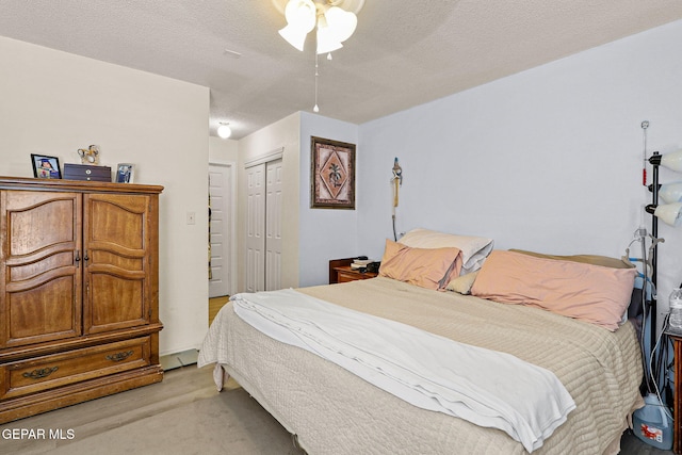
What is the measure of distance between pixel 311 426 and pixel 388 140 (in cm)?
318

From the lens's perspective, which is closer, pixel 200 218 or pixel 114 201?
pixel 114 201

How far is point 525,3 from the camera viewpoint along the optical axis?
187 cm

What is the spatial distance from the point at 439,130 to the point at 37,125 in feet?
10.9

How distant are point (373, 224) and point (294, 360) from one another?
265 cm

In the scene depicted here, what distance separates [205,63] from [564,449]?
10.2ft

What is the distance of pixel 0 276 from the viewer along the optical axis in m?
2.08

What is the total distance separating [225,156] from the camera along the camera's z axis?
518cm

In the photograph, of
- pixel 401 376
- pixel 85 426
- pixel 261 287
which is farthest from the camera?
pixel 261 287

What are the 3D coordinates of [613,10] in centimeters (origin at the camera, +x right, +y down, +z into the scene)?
(155, -124, 194)

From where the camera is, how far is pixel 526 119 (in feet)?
9.06

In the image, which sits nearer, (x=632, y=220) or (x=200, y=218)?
(x=632, y=220)

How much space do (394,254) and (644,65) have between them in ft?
7.11

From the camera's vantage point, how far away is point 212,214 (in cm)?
518

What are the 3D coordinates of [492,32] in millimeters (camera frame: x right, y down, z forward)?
(968, -1243, 2166)

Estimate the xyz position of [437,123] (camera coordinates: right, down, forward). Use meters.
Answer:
(0.97, -1.05, 3.43)

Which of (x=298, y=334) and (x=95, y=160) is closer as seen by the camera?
(x=298, y=334)

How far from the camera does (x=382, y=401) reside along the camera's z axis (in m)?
1.19

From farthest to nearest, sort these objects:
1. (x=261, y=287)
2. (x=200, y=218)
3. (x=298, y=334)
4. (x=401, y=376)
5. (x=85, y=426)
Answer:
1. (x=261, y=287)
2. (x=200, y=218)
3. (x=85, y=426)
4. (x=298, y=334)
5. (x=401, y=376)

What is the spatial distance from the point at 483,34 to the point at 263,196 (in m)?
3.28

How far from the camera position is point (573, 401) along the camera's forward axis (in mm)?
1207

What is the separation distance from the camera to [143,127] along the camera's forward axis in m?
2.88

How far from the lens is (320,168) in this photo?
3.96m
